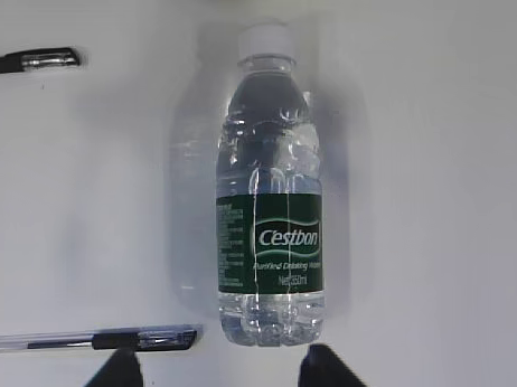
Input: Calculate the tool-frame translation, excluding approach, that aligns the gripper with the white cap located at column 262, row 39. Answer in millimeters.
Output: Right: 30 millimeters; up: 52 millimeters.
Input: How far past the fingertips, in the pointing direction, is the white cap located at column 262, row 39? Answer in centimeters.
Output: Around 22.2 centimeters.
